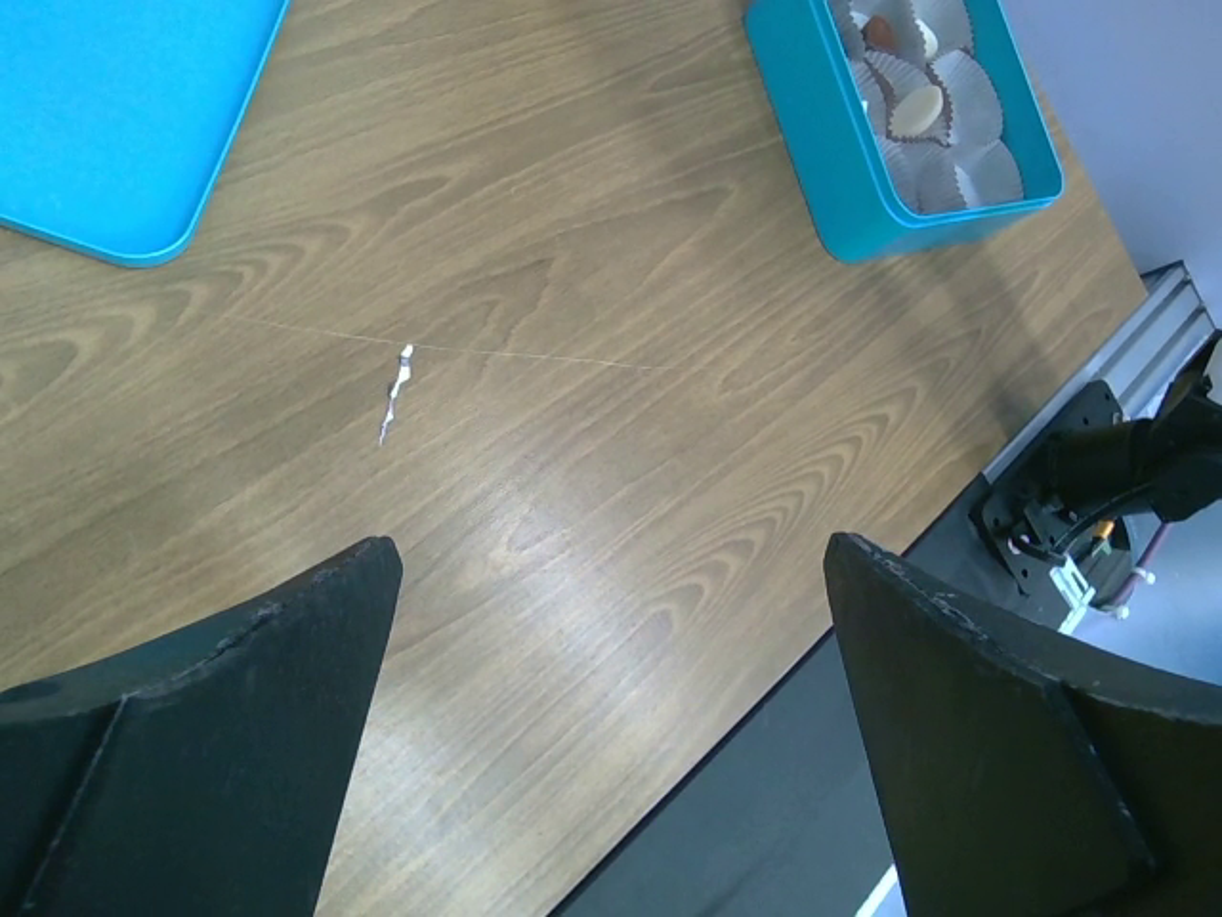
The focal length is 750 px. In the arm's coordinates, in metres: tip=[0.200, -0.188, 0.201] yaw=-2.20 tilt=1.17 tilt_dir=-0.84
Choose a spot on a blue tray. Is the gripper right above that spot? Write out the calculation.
Blue tray: at (125, 94)
Where the gripper would land: (416, 602)
Offset right in the picture ≈ -0.130 m
Offset up in the picture ≈ 0.200 m
Picture right, in the arm's axes = (cos(yaw), sin(yaw)) = (cos(-2.20), sin(-2.20)) = (-0.589, -0.808)
Picture up, in the arm's axes = (-sin(yaw), cos(yaw)) = (0.808, -0.589)
Move = offset right × picture right + offset up × picture up = -0.130 × (-0.589, -0.808) + 0.200 × (0.808, -0.589) = (0.238, -0.013) m
Goal = tip + move = (0.200, -0.188) + (0.238, -0.013) = (0.438, -0.201) m
Distance to move = √(0.238² + (-0.013)²) = 0.238 m
Lined up (within 0.02 m)? 0.238 ≥ 0.02, so no
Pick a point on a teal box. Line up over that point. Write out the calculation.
Teal box: at (863, 220)
Where the gripper would land: (416, 602)
Offset right in the picture ≈ 0.240 m
Offset up in the picture ≈ 0.221 m
Picture right, in the arm's axes = (cos(yaw), sin(yaw)) = (cos(-2.20), sin(-2.20)) = (-0.589, -0.808)
Picture up, in the arm's axes = (-sin(yaw), cos(yaw)) = (0.808, -0.589)
Move = offset right × picture right + offset up × picture up = 0.240 × (-0.589, -0.808) + 0.221 × (0.808, -0.589) = (0.037, -0.324) m
Goal = tip + move = (0.200, -0.188) + (0.037, -0.324) = (0.237, -0.512) m
Distance to move = √(0.037² + (-0.324)²) = 0.326 m
Already lined up (within 0.02 m)? 0.326 ≥ 0.02, so no
